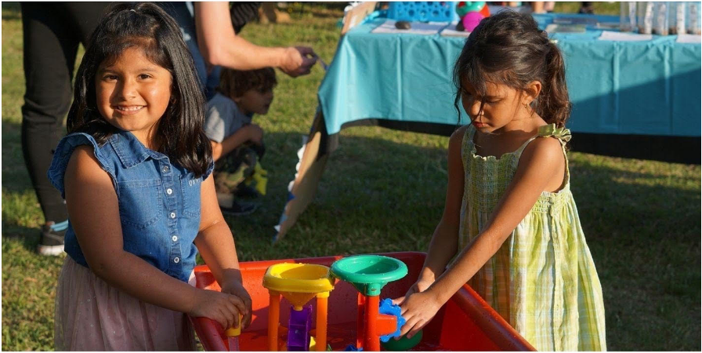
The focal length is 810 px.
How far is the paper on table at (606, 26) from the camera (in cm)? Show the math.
Opposite edges: (595, 25), (620, 26)
Real size ≈ 10.5 cm
Apparent size = √((620 - 595)² + (26 - 25)²) = 25 px
Depth = focal length · real size / apparent size = 810 · 10.5 / 25 = 340.2 cm
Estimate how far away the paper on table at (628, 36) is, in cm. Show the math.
Opposite edges: (600, 35), (652, 38)
Real size ≈ 20.7 cm
Apparent size = √((652 - 600)² + (38 - 35)²) = 52 px
Depth = focal length · real size / apparent size = 810 · 20.7 / 52 = 322.4 cm
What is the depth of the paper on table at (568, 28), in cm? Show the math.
Opposite edges: (546, 28), (586, 28)
Real size ≈ 16.7 cm
Apparent size = 586 - 546 = 40 px
Depth = focal length · real size / apparent size = 810 · 16.7 / 40 = 338.2 cm
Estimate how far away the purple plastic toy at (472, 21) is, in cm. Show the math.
Opposite edges: (481, 13), (463, 30)
Real size ≈ 10.2 cm
Apparent size = √((481 - 463)² + (30 - 13)²) = 25 px
Depth = focal length · real size / apparent size = 810 · 10.2 / 25 = 330.5 cm
